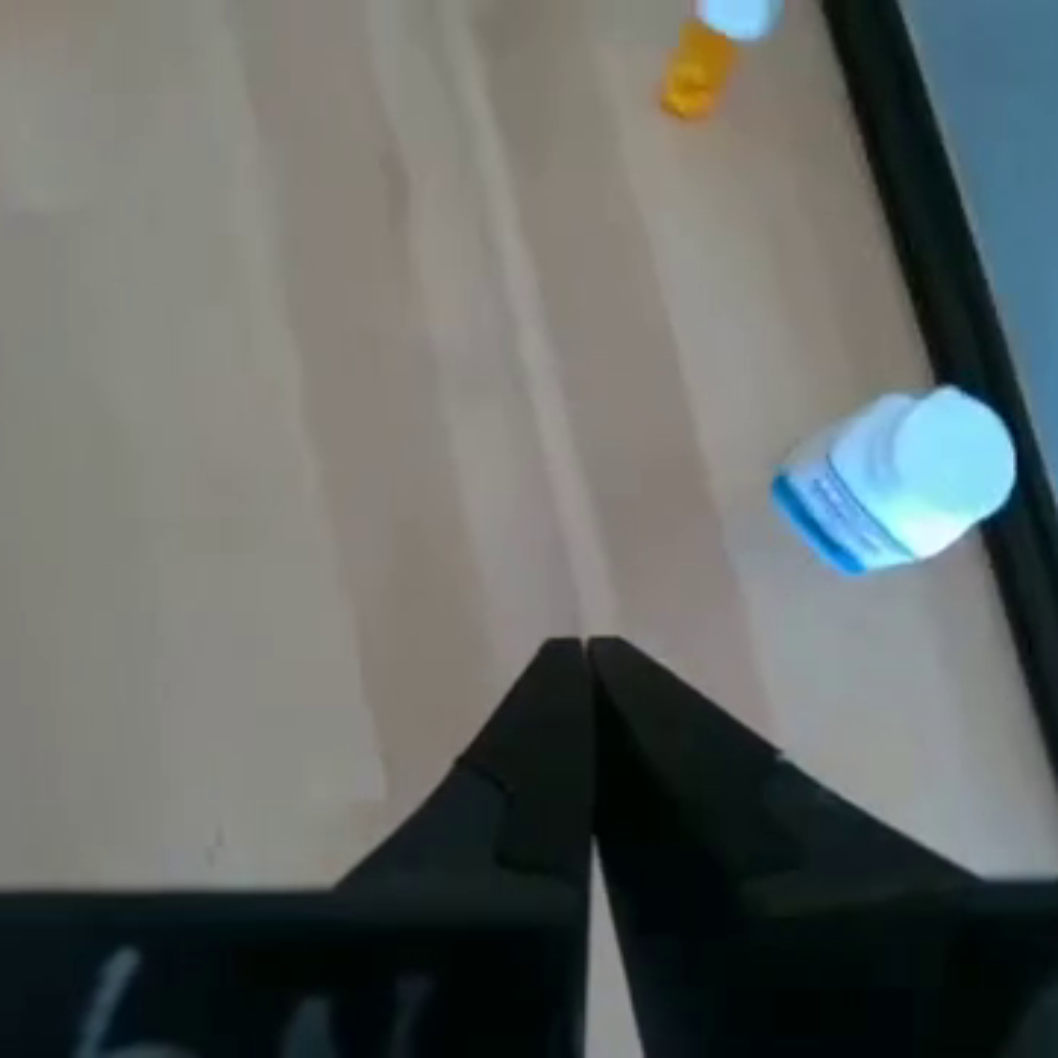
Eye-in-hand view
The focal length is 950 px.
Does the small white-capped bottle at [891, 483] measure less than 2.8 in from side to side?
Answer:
Yes.
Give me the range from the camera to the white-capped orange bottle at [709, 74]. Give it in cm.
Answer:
35.5 cm from the camera.
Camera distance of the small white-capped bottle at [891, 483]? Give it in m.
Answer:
The small white-capped bottle at [891, 483] sits about 0.282 m away.
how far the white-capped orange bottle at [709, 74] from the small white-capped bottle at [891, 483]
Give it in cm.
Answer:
~17.7 cm
